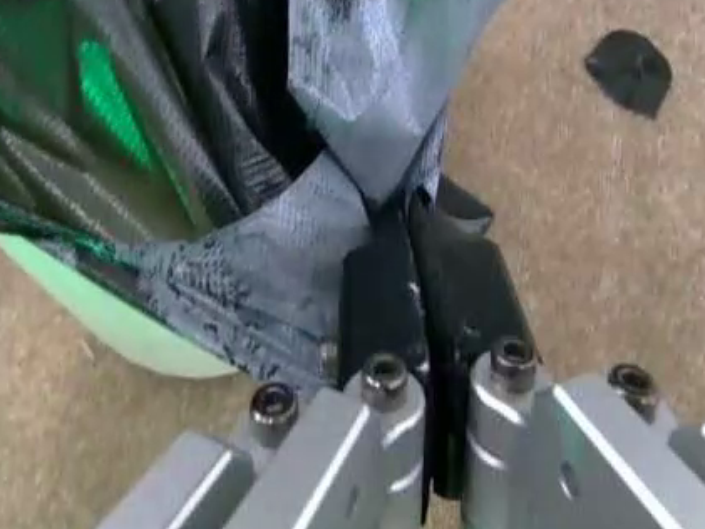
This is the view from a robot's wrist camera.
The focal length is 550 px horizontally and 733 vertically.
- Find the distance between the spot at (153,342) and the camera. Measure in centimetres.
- Depth: 28.9 cm.
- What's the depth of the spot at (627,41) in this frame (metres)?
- Its depth is about 0.437 m.
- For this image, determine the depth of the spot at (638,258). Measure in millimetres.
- Estimated at 375 mm.
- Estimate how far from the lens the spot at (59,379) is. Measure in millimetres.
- Depth: 329 mm.
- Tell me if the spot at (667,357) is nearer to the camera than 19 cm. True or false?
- False.
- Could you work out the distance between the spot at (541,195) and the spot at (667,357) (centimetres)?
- Roughly 11.3 cm in a straight line.
